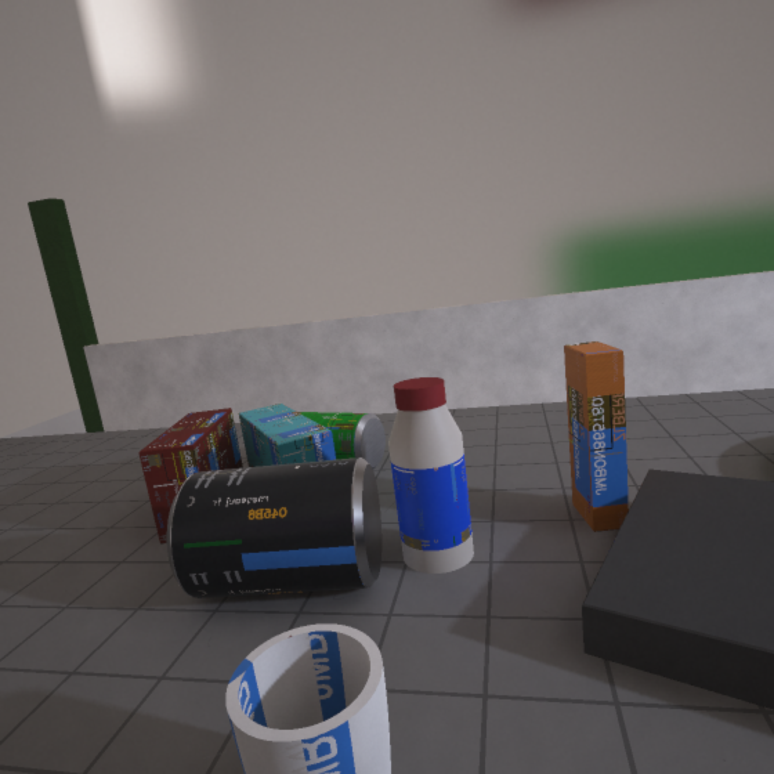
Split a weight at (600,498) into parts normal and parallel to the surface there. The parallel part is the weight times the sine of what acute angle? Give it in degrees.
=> 90°
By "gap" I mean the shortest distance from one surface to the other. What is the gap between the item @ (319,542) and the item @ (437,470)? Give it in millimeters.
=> 12 mm
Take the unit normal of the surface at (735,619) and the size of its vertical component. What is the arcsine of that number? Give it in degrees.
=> 90°
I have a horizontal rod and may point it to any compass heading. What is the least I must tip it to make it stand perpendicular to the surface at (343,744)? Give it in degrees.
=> 1°
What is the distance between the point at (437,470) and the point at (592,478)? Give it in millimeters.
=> 103 mm
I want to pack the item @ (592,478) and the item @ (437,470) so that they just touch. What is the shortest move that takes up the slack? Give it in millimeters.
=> 77 mm
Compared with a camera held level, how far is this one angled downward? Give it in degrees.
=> 12°
